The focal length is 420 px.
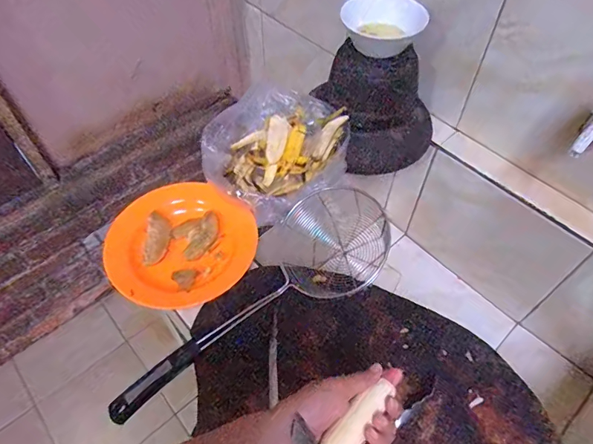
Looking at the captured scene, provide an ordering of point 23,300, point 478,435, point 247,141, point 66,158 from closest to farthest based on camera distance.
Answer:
point 478,435
point 247,141
point 66,158
point 23,300

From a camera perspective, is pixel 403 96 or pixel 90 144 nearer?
pixel 403 96

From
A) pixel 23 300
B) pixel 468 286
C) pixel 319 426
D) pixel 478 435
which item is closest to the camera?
pixel 319 426

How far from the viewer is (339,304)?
0.544 m

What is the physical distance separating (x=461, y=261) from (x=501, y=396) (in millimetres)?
418

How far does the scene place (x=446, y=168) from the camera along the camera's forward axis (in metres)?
0.801

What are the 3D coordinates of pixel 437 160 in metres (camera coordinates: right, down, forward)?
(0.269, -0.117, 0.802)

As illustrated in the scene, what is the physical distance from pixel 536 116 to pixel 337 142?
0.314m

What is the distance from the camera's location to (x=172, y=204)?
63.7 centimetres

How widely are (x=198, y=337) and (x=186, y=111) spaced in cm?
87.6

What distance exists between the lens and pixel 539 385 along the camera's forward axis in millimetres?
771

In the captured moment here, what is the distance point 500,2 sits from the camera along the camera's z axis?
23.87 inches

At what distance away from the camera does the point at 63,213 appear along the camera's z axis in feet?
3.700

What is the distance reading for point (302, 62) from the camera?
3.603ft

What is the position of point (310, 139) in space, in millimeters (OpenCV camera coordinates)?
(23, -129, 655)

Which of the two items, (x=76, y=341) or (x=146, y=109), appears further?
(x=76, y=341)

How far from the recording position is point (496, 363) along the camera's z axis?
1.647ft

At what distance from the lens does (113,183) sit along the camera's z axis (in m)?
1.178

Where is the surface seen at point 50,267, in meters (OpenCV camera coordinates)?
(-0.691, 0.129, 1.179)

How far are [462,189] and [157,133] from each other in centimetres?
84.3

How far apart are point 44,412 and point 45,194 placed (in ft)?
2.100

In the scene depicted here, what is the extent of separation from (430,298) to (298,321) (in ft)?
1.564

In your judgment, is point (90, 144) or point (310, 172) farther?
point (90, 144)
